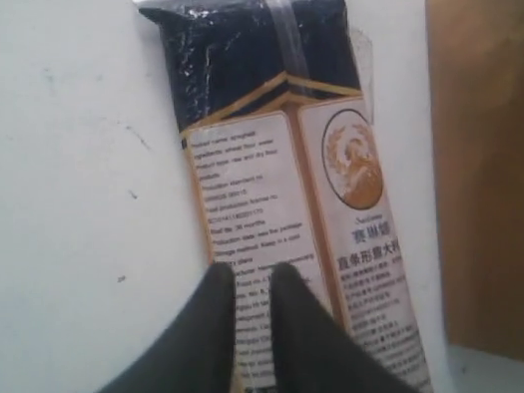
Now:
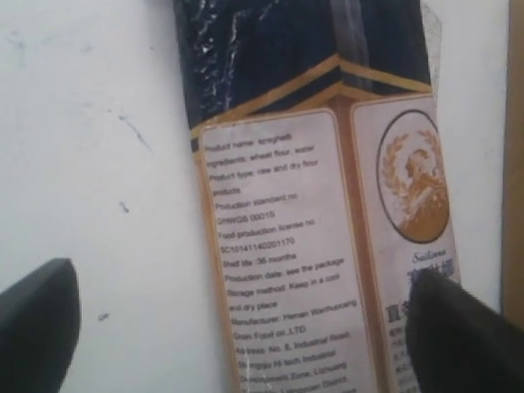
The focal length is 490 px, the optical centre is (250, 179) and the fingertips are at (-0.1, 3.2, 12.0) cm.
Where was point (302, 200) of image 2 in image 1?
[267, 180]
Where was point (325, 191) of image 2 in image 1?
[284, 172]
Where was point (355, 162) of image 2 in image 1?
[305, 150]
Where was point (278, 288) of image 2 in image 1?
[253, 247]
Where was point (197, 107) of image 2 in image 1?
[183, 116]
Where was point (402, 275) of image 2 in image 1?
[348, 234]
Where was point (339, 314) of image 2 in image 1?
[301, 265]
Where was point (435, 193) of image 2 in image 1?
[369, 170]
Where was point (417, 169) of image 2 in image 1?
[354, 153]
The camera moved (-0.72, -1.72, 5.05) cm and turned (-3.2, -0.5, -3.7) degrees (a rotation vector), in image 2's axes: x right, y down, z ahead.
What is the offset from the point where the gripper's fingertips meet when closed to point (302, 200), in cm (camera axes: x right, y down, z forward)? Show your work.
Same point in image 1: (267, 180)
Lens distortion: small
Corrected for the turn = (267, 180) rotated by (3.2, 0.5, 3.7) degrees = (272, 154)
Shift in y = 154 − 200 = -46 px
Pixels from centre = 154 − 179 = -25 px
Depth = (focal length × move down − pixels from centre × move ahead) ÷ shift = (490 × (-1.72) − (-25) × 5.05) ÷ (-46) = (-842.8 − (-126.25)) ÷ (-46) = -716.55 ÷ (-46) = 15.6 cm
Right of the camera = (x − centre x) × depth ÷ focal length = (302 − 250) × 15.6 ÷ 490 = 1.7 cm
Down from the camera = (y − centre y) × depth ÷ focal length = (200 − 179) × 15.6 ÷ 490 = 0.7 cm
Offset = (right, down, depth) − fingertips = (1.7, 0.7, 15.6) − (-0.1, 3.2, 12.0) = (1.8, -2.5, 3.6) cm
Between the fingers? no
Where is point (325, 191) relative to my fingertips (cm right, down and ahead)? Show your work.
Same point in image 1: (284, 172)
Lens distortion: small
Corrected for the turn = (284, 172) rotated by (3.2, 0.5, 3.7) degrees = (290, 147)
Shift in y = 147 − 191 = -44 px
Pixels from centre = 147 − 179 = -32 px
Depth = (focal length × move down − pixels from centre × move ahead) ÷ shift = (490 × (-1.72) − (-32) × 5.05) ÷ (-44) = (-842.8 − (-161.6)) ÷ (-44) = -681.2 ÷ (-44) = 15.5 cm
Right of the camera = (x − centre x) × depth ÷ focal length = (325 − 250) × 15.5 ÷ 490 = 2.4 cm
Down from the camera = (y − centre y) × depth ÷ focal length = (191 − 179) × 15.5 ÷ 490 = 0.4 cm
Offset = (right, down, depth) − fingertips = (2.4, 0.4, 15.5) − (-0.1, 3.2, 12.0) = (2.5, -2.8, 3.5) cm
Between the fingers? no
